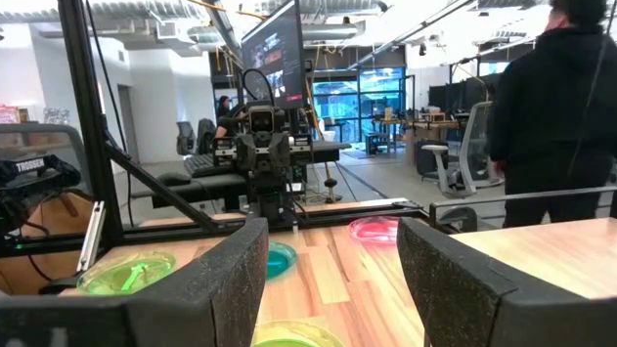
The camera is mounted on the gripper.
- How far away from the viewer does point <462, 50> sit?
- 5.131 meters
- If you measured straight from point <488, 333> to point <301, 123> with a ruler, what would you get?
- 1.135 meters
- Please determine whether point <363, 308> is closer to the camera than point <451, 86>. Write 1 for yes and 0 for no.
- 1
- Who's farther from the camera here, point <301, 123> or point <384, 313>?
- point <301, 123>
